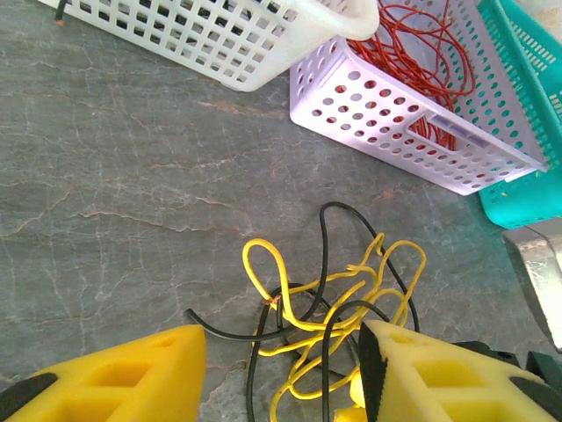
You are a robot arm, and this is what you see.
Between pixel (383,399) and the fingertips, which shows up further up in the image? the fingertips
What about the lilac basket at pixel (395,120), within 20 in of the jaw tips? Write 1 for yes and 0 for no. 1
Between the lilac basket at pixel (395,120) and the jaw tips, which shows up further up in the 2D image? the lilac basket at pixel (395,120)
